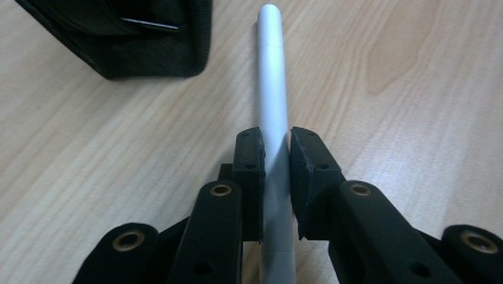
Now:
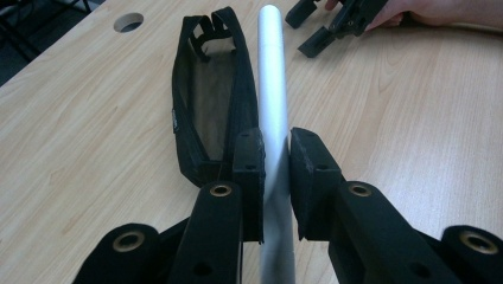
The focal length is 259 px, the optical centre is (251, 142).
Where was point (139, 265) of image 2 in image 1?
on the gripper
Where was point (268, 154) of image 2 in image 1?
moved
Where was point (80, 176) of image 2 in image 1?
out of view
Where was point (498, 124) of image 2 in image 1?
out of view
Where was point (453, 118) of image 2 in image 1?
out of view
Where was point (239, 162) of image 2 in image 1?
on the gripper
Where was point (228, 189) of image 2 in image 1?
on the gripper
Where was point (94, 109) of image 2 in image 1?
out of view
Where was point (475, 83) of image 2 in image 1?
out of view
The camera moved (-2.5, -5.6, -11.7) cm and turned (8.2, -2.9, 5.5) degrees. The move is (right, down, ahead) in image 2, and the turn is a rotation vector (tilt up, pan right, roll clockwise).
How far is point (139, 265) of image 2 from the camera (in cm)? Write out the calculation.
Match in image 1: it moves with the camera, so can't triangulate
Depth ≈ 5.2 cm
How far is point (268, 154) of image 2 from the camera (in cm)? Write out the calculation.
Match in image 1: it moved, so can't triangulate
Depth ≈ 10.1 cm
